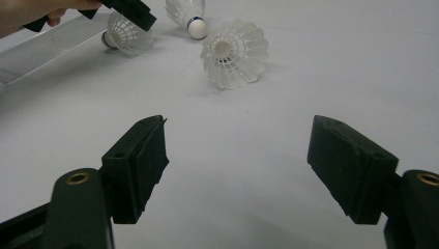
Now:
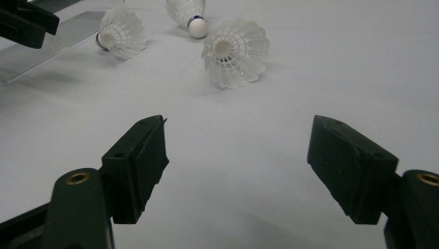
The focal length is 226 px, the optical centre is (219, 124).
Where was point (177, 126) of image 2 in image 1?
[177, 126]
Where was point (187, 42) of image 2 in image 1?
[187, 42]
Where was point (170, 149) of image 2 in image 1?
[170, 150]
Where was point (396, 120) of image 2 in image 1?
[393, 120]
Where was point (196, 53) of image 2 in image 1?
[195, 54]
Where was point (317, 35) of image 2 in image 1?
[316, 36]
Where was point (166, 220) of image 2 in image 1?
[165, 220]
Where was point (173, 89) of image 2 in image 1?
[172, 90]
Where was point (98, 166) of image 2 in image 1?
[98, 166]
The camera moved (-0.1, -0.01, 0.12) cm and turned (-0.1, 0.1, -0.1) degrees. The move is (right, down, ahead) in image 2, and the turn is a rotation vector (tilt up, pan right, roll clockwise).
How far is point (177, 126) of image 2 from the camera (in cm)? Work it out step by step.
Same point in image 1: (177, 126)
Lens distortion: small
Corrected for the turn = (177, 126) rotated by (0.1, -0.1, 0.1) degrees = (177, 126)
Shift in x = 177 − 177 = 0 px, too small to triangulate
Estimated depth ≈ 19.2 cm
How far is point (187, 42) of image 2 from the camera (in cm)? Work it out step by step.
Same point in image 1: (187, 42)
Lens distortion: small
Corrected for the turn = (187, 42) rotated by (0.1, -0.1, 0.1) degrees = (187, 41)
Shift in y = 41 − 42 = -1 px, too small to triangulate
Estimated depth ≈ 31.7 cm
